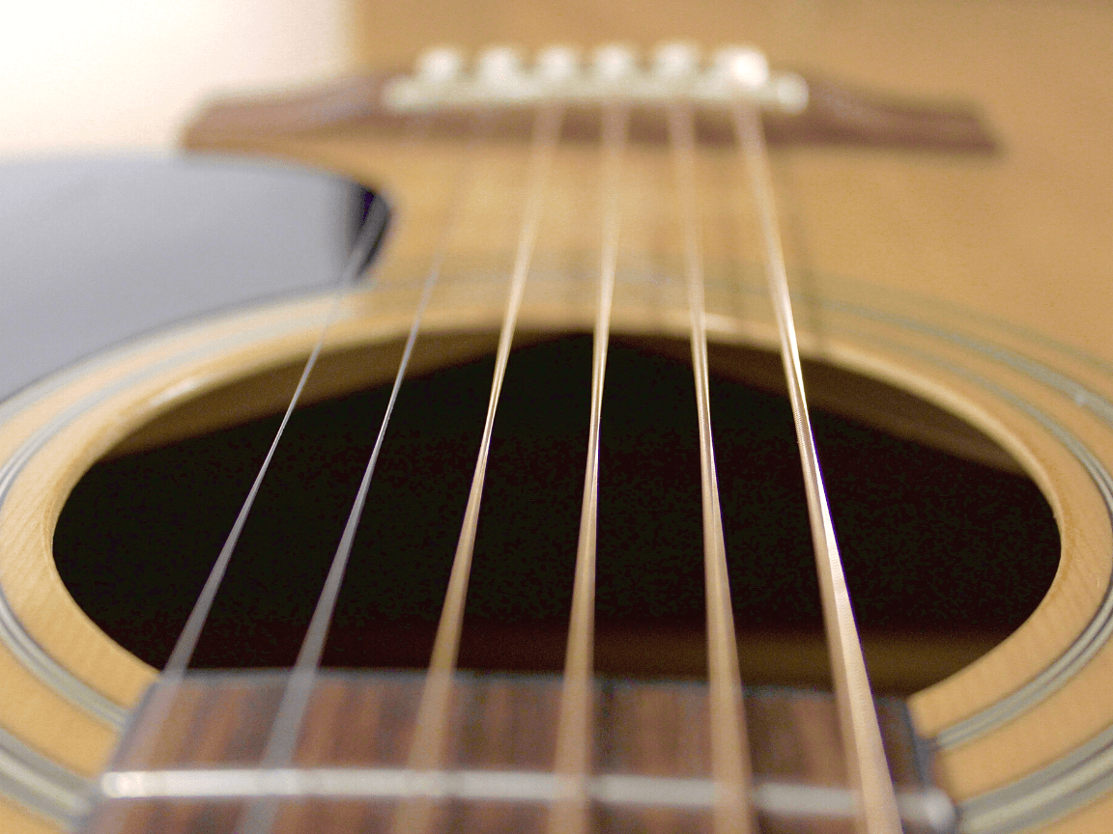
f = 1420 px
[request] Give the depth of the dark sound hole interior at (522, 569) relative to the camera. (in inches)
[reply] 5.7 in
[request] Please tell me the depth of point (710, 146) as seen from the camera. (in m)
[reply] 0.173 m
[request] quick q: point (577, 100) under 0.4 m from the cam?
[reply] yes
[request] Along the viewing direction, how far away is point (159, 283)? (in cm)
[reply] 14.0 cm
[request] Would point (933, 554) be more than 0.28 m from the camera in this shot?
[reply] no
